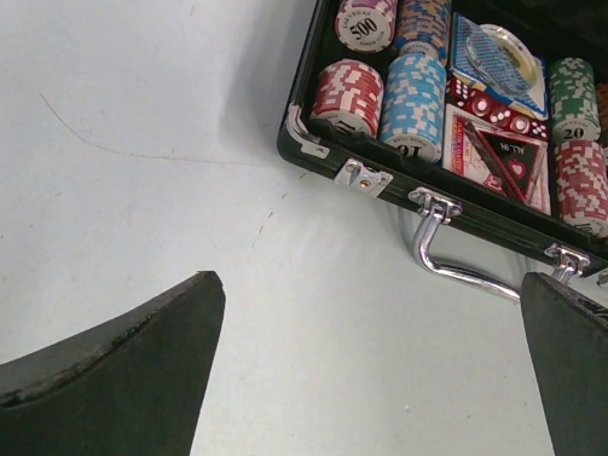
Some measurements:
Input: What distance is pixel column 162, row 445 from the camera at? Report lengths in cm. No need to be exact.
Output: around 11 centimeters
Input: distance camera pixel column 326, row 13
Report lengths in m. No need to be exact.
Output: around 0.33 meters
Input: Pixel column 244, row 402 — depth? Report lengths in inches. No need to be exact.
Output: around 10 inches
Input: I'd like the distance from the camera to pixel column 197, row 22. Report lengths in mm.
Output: around 331 millimeters
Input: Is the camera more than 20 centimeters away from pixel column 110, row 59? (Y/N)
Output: Y
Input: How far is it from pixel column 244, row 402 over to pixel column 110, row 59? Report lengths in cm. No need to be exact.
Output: around 20 centimeters
